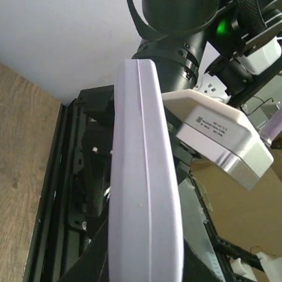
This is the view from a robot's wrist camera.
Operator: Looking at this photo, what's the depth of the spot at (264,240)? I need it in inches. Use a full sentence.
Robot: The spot at (264,240) lies at roughly 109.5 in from the camera.
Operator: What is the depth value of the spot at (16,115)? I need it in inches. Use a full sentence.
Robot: Looking through the camera, the spot at (16,115) is about 18.7 in away.
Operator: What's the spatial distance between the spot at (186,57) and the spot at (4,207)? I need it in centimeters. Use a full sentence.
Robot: The distance separating the spot at (186,57) and the spot at (4,207) is roughly 31.3 cm.
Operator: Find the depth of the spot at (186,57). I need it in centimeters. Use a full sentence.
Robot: The range from the camera to the spot at (186,57) is 19.8 cm.
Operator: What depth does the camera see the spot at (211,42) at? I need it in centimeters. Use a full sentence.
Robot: Measured from the camera, the spot at (211,42) is 23.5 cm away.
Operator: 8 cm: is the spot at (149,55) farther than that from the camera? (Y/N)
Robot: Y.
